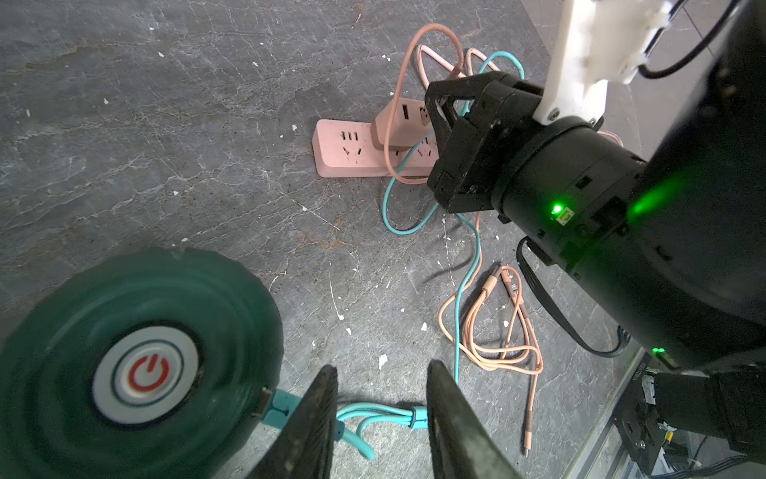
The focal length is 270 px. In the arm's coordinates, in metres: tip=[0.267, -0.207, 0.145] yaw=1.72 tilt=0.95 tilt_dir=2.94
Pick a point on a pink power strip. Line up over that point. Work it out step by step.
Pink power strip: at (347, 155)
Where the gripper would land: (307, 364)
Gap right in the image ≈ 0.012 m
Gap up in the image ≈ 0.163 m
Image right, in the arm's axes = (cos(yaw), sin(yaw)) = (cos(1.72), sin(1.72)) = (-0.149, 0.989)
Image up, in the arm's axes = (-sin(yaw), cos(yaw)) = (-0.989, -0.149)
Move = gap right × image right + gap up × image up = 0.012 × (-0.149, 0.989) + 0.163 × (-0.989, -0.149) = (-0.163, -0.012) m
Target = tip + move = (0.267, -0.207) + (-0.163, -0.012) = (0.104, -0.219) m
Distance to move = √((-0.163)² + (-0.012)²) = 0.163 m
Lined up before moving (within 0.02 m)? 0.163 ≥ 0.02, so no
